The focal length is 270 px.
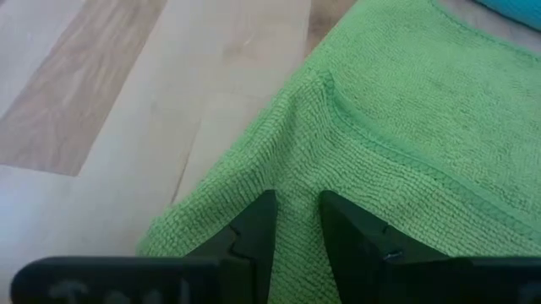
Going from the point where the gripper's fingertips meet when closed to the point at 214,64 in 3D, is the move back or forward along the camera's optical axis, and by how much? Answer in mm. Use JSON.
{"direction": "forward", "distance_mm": 23}

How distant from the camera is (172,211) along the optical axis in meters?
0.098

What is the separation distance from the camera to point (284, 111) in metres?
0.115

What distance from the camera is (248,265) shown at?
0.176ft

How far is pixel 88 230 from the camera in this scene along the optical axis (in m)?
0.098

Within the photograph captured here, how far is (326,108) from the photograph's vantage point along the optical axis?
0.120 m

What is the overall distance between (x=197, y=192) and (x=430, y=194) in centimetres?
9.0

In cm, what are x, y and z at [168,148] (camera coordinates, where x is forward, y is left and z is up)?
(11.3, 4.2, 0.2)

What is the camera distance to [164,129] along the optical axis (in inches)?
4.57

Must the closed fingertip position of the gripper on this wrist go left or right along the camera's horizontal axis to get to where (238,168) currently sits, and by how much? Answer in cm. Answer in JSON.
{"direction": "left", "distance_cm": 2.3}

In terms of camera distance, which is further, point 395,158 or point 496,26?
point 496,26

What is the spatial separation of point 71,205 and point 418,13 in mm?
190

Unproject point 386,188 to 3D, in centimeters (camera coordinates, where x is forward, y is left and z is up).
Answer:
(10.8, -4.5, -1.4)

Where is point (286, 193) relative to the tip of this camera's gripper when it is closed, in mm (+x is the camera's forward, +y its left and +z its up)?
(-1, 5, 3)

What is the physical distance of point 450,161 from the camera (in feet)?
0.378

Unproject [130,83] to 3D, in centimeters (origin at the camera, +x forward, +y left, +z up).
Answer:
(12.5, 6.5, 3.2)

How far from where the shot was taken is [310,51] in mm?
137

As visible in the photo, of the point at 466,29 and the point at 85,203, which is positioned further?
the point at 466,29

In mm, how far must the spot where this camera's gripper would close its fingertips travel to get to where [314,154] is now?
20

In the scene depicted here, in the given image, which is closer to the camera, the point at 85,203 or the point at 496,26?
the point at 85,203

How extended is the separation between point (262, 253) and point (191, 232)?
0.040 meters

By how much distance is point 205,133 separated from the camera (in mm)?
117

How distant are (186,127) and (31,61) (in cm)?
8.4

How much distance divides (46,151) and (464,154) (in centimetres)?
17.5

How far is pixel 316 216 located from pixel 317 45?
0.284 feet
